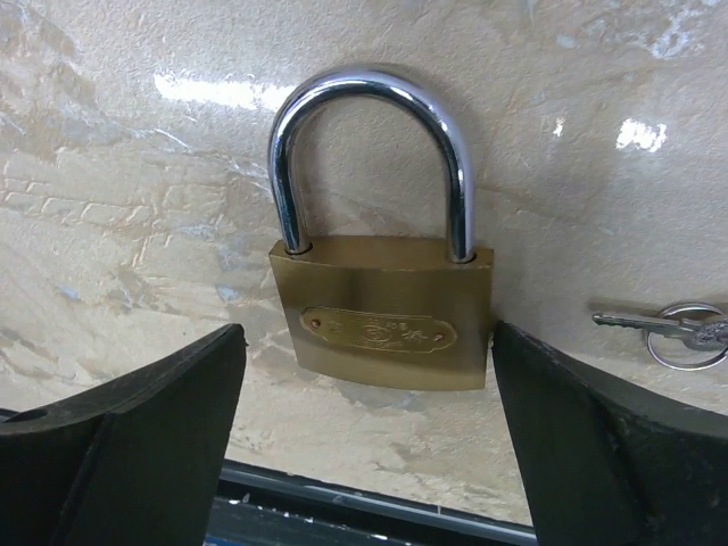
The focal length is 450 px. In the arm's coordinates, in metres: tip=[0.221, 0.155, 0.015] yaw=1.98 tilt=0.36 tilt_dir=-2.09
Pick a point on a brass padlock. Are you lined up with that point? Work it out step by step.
Brass padlock: pixel (388, 312)
Where the gripper would land: (368, 333)
Gap right in the picture ~ 0.008 m
Gap up in the picture ~ 0.015 m
Picture right, in the arm's axes = (cos(yaw), sin(yaw)) = (cos(1.98), sin(1.98)) = (-0.398, 0.917)
Picture up, in the arm's axes = (-sin(yaw), cos(yaw)) = (-0.917, -0.398)
Move = gap right * picture right + gap up * picture up = 0.008 * (-0.398, 0.917) + 0.015 * (-0.917, -0.398) = (-0.017, 0.001) m
New position = tip + move = (0.221, 0.155) + (-0.017, 0.001) = (0.204, 0.156) m
Length of the move = sqrt((-0.017)**2 + 0.001**2) = 0.017 m
Lined up (within 0.02 m)? 0.017 < 0.02, so yes
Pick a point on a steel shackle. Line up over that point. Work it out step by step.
Steel shackle: pixel (370, 80)
Where the gripper would land: (368, 333)
Gap right in the picture ~ 0.001 m
Gap up in the picture ~ 0.078 m
Picture right, in the arm's axes = (cos(yaw), sin(yaw)) = (cos(1.98), sin(1.98)) = (-0.398, 0.917)
Picture up, in the arm's axes = (-sin(yaw), cos(yaw)) = (-0.917, -0.398)
Move = gap right * picture right + gap up * picture up = 0.001 * (-0.398, 0.917) + 0.078 * (-0.917, -0.398) = (-0.072, -0.030) m
New position = tip + move = (0.221, 0.155) + (-0.072, -0.030) = (0.149, 0.125) m
Length of the move = sqrt((-0.072)**2 + (-0.030)**2) = 0.078 m
Lined up already (within 0.02 m)? 0.078 >= 0.02, so no
